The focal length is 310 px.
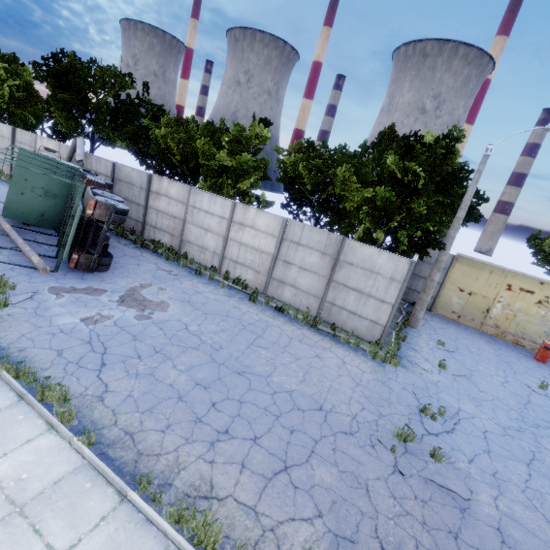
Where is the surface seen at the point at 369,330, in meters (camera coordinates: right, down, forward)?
(3.83, 2.24, 12.80)

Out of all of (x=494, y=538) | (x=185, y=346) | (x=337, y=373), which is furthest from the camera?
(x=337, y=373)

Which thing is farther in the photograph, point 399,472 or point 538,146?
point 538,146

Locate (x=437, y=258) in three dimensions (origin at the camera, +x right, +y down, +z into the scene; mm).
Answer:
(7776, -803, 14941)

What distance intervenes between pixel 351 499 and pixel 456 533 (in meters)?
2.02

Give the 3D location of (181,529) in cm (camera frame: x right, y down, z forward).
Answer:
(-141, 383, 478)

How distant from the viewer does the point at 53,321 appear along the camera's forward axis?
8.59 metres

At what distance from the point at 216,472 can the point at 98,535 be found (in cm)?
197

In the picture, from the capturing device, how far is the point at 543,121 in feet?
255

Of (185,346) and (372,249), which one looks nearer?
(185,346)

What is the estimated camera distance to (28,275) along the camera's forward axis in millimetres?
10493

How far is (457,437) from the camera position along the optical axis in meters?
8.69

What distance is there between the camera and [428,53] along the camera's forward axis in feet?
236

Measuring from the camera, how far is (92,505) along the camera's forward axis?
4.76 m

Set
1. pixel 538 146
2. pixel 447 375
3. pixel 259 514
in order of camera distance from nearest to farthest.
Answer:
1. pixel 259 514
2. pixel 447 375
3. pixel 538 146

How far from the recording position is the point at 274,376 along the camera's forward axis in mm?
8993

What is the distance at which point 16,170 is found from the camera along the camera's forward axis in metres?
13.5

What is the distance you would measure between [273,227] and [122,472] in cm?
1057

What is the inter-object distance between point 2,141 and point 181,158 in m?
16.7

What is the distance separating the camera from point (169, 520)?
4.85m

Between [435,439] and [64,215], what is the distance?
16.9 metres

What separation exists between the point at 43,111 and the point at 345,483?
134 ft

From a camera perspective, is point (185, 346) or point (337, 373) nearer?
point (185, 346)
